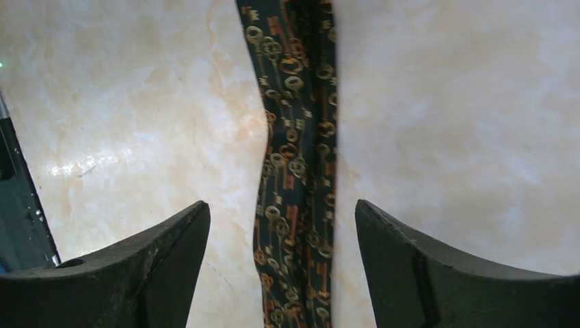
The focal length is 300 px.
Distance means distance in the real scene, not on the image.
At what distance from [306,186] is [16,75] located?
0.25 m

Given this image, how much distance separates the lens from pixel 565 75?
0.518ft

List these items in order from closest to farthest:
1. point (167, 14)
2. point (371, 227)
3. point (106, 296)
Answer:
1. point (106, 296)
2. point (371, 227)
3. point (167, 14)

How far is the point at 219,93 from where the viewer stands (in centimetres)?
20.0

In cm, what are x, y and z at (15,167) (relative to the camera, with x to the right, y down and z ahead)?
(-23.4, 0.1, 24.9)

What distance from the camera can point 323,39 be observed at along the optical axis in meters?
0.17

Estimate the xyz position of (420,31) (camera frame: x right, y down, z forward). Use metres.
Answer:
(0.074, -0.077, 0.168)

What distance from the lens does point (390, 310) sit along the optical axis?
0.10 metres

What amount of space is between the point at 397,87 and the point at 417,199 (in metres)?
0.07

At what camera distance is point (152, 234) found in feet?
0.32

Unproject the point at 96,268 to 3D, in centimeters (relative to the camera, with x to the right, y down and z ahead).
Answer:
(-4.4, 2.4, 6.7)

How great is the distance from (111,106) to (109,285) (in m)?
0.20

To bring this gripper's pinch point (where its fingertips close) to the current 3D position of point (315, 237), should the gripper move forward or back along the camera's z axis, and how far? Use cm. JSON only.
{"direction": "forward", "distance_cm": 5.3}

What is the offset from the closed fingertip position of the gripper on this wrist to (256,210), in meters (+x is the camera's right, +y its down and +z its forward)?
(-0.018, 0.009, 0.047)

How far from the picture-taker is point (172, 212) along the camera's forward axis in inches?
8.96

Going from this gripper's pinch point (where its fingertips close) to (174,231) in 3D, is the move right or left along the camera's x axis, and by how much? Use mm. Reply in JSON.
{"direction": "left", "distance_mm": 36}

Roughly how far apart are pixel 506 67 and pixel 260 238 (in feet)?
0.58

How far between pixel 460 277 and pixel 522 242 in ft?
0.53

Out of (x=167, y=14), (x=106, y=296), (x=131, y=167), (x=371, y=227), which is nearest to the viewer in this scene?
(x=106, y=296)

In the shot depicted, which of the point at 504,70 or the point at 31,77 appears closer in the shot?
the point at 504,70

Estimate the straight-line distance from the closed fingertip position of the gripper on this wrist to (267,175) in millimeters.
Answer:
44

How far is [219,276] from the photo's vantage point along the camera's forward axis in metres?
0.23

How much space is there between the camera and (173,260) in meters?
0.10

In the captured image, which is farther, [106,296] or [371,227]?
[371,227]

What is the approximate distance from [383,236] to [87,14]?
0.803 feet

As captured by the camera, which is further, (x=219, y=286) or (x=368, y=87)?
(x=219, y=286)

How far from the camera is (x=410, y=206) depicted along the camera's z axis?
0.19m
